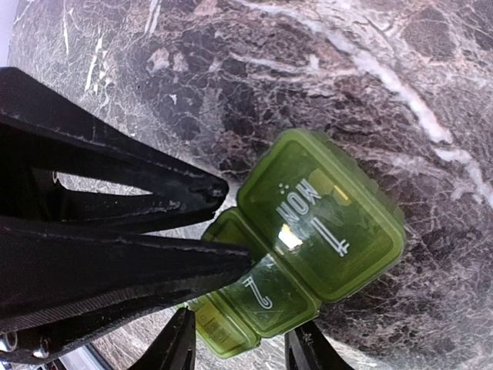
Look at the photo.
How would the gripper need to translate, in its own coordinates, for its tips to touch the green pill organizer at (x=317, y=223) in cm?
Answer: right: 2.0, up: 5.1, back: 0.8
